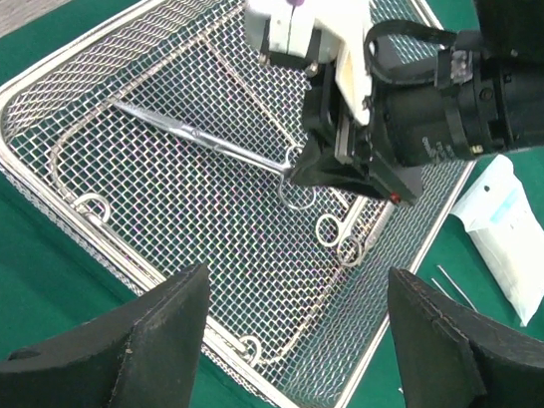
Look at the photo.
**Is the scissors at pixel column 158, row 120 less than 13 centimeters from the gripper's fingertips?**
no

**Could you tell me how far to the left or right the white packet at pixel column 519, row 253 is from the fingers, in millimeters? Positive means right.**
233

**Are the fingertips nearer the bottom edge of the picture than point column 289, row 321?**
no

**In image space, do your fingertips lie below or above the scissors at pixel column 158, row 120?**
below

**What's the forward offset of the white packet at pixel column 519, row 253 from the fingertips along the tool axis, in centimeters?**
18.6

